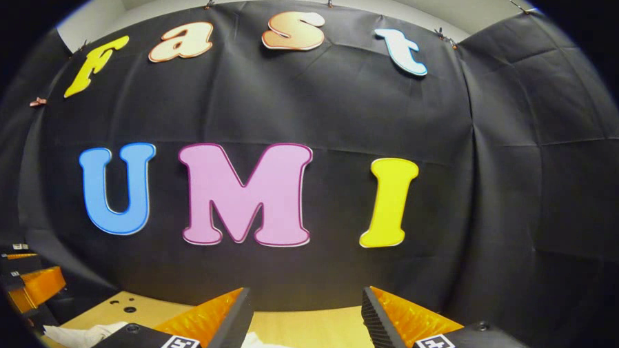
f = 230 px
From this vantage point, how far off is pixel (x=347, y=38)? 639 mm
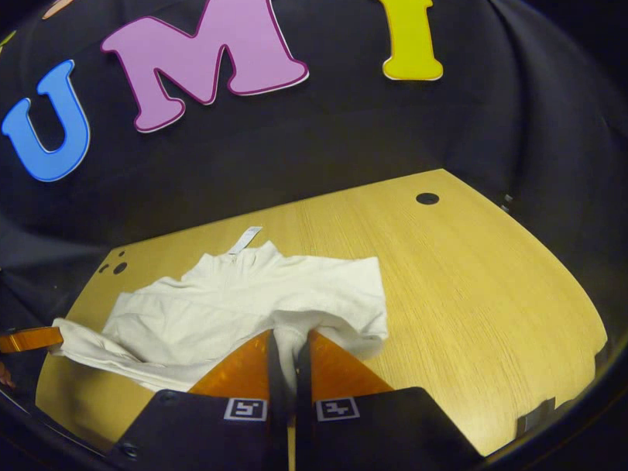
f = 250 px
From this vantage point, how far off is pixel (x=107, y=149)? 378 mm
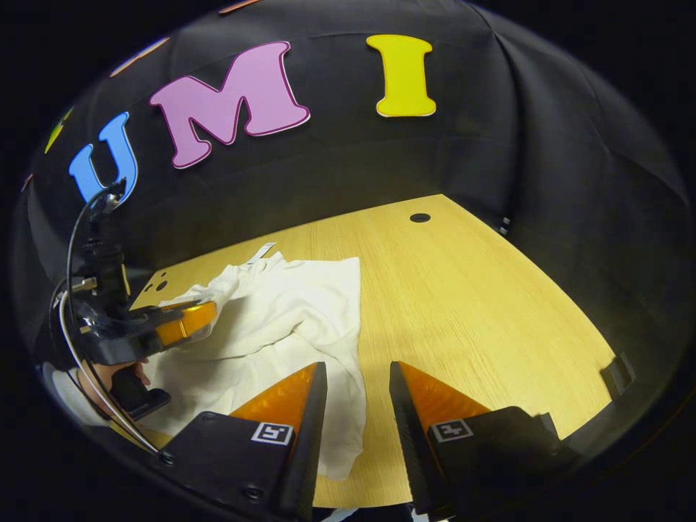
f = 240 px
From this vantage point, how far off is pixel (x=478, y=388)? 211 mm
